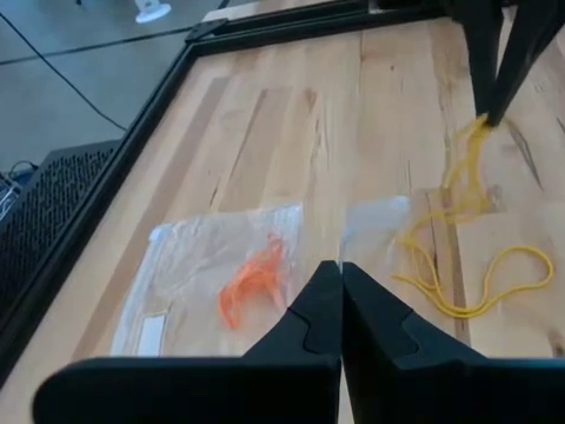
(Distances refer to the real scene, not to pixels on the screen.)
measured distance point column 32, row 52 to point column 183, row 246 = 3734 millimetres
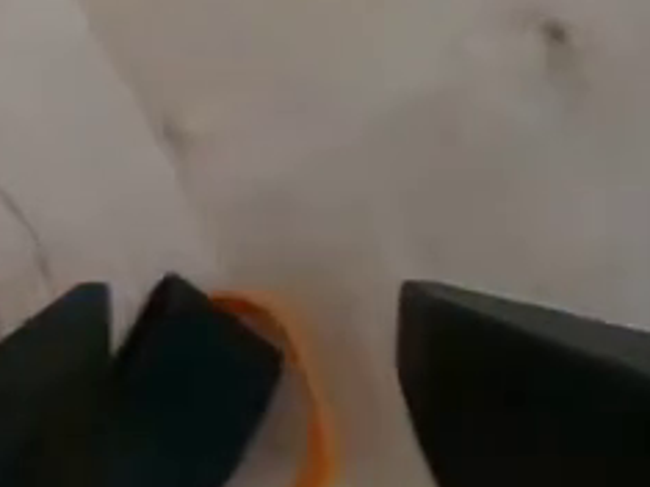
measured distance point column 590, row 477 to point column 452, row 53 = 73 millimetres
